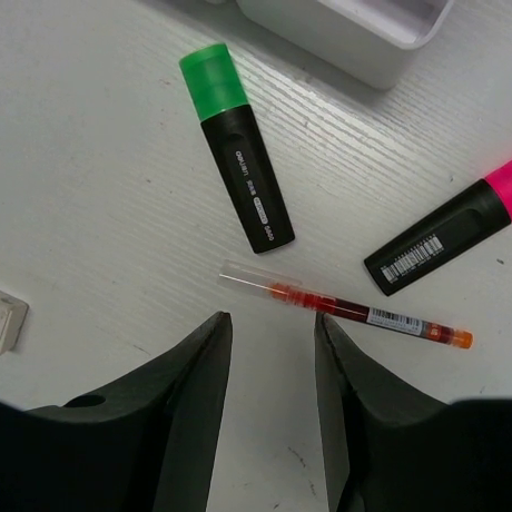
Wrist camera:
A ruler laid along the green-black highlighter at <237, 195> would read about 105 mm.
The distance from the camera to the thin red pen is 237 mm.
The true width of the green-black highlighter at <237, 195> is 27 mm.
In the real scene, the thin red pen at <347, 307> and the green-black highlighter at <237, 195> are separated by 84 mm, point to point.
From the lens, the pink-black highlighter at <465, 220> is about 218 mm away.
